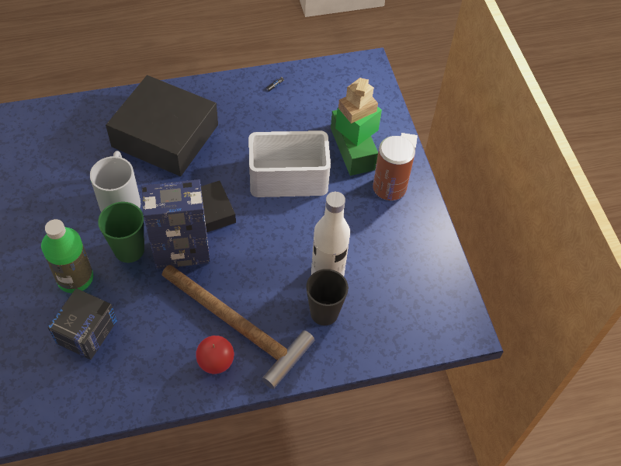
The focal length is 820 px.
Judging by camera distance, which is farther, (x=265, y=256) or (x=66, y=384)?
(x=265, y=256)

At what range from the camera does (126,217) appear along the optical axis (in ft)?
4.801

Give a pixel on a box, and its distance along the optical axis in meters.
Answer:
(163,125), 1.570 meters

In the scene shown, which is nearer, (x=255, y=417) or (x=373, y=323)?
(x=373, y=323)

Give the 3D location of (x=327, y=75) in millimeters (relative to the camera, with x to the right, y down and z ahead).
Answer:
(37, -335, 1749)

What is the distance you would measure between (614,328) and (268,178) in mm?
1410

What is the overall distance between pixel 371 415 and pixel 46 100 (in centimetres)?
120.9

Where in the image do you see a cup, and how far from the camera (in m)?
(123, 225), 1.478 m

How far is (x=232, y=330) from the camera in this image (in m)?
1.416

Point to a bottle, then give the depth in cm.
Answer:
(331, 237), 134.2 cm

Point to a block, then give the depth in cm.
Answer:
[359, 99], 149.9 cm

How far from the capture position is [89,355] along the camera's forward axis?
1.364 m

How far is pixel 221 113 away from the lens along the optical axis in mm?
1680

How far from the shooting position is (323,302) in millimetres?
1448

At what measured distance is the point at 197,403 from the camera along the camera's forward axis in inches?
52.87

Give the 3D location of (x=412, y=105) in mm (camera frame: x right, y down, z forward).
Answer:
(361, -452, 2902)

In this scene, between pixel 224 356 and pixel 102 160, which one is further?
pixel 102 160

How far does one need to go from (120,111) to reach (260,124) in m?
0.278

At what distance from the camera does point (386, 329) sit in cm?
142.8

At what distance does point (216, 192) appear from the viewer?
1537 mm

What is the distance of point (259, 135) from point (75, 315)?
0.476 metres
